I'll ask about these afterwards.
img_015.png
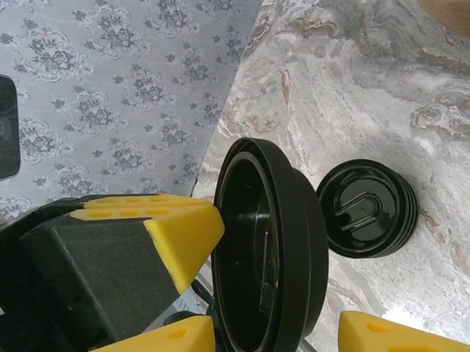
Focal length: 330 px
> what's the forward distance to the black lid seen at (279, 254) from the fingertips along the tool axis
0.6in.
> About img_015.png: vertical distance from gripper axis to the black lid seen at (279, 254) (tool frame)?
Up: 0.6in.
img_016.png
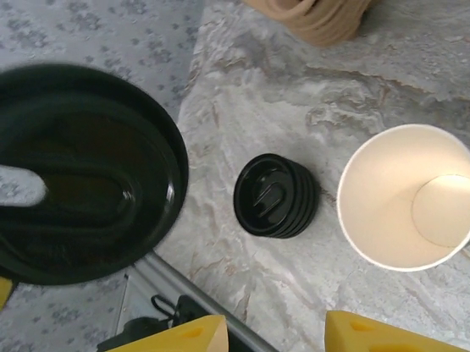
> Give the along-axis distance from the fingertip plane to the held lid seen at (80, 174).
1.6in.
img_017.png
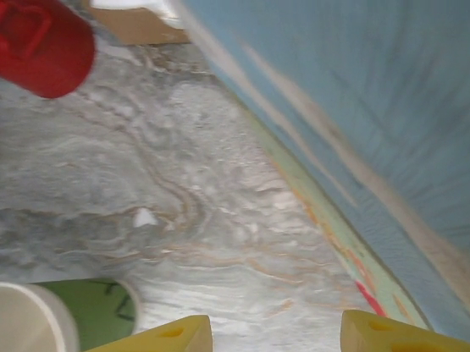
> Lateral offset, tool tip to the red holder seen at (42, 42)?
Left: 7.5in.
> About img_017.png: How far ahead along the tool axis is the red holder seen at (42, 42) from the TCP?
9.2in.
